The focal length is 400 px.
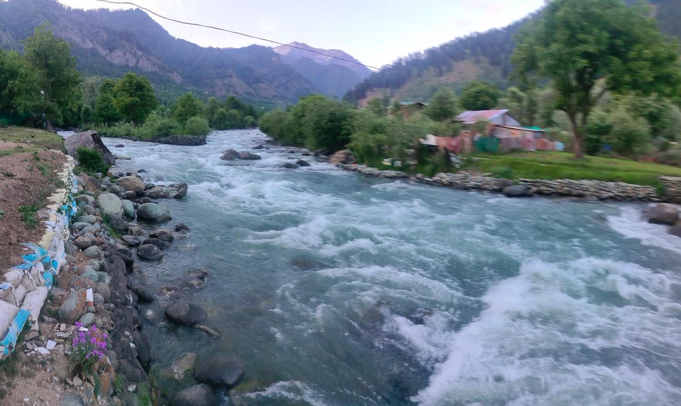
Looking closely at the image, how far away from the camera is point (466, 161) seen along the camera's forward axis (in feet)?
94.8

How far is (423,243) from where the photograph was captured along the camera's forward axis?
1463 cm

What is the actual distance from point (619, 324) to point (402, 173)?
2135 centimetres

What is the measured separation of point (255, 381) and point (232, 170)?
76.1 ft

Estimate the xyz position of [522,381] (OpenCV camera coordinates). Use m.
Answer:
(3.39, 3.32, 7.49)

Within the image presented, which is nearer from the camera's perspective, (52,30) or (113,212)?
(113,212)

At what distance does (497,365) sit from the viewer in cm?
790

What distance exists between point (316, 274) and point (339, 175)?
18682 millimetres

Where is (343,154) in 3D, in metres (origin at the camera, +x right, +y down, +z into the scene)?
(0.26, -4.35, 36.19)

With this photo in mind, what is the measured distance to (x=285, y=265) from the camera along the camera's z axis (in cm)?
1216

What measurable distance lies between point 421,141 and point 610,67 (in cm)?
1216

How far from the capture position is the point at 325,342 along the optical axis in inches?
334

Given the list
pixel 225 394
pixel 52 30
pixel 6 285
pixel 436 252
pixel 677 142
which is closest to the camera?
pixel 6 285

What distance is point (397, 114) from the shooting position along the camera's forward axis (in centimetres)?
3262

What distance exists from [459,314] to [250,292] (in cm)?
523

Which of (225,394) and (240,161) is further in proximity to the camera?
(240,161)

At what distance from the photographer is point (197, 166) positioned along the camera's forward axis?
29.5 meters

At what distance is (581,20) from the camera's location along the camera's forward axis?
75.0ft

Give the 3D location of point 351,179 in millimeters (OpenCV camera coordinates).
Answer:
(748, -1628, 28141)

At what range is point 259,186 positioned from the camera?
23.4m

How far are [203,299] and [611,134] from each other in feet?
108

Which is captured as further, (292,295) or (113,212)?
(113,212)

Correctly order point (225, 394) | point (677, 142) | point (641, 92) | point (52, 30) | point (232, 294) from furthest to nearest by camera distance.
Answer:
point (52, 30) > point (677, 142) > point (641, 92) > point (232, 294) > point (225, 394)
